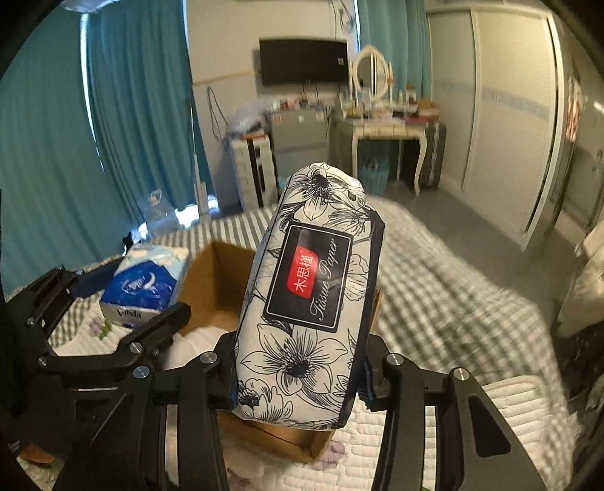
- Straight-line distance, the flower-printed tissue pack at 310,295 to point 163,243?
A: 882 mm
B: 1623 mm
C: 480 mm
- C: 480 mm
- How do point 213,134 and the flower-printed tissue pack at 310,295 compare, which is closer to the camera?
A: the flower-printed tissue pack at 310,295
B: point 213,134
- A: the flower-printed tissue pack at 310,295
- depth of point 127,180
A: 2454 mm
B: 987 mm
C: 1557 mm
- C: 1557 mm
- Which one's nearer, point 163,243 or point 228,286?
A: point 228,286
B: point 163,243
- A: point 228,286
- Is point 377,204 nearer to the camera than point 418,255, or the other way round?
A: point 377,204
B: point 418,255
- B: point 418,255
- how far between point 424,109 and point 377,204
A: 889 mm
B: 1750 mm
- B: 1750 mm
- What is the depth value of point 424,109?
A: 812 mm
B: 2900 mm
C: 5480 mm
D: 1534 mm
- D: 1534 mm
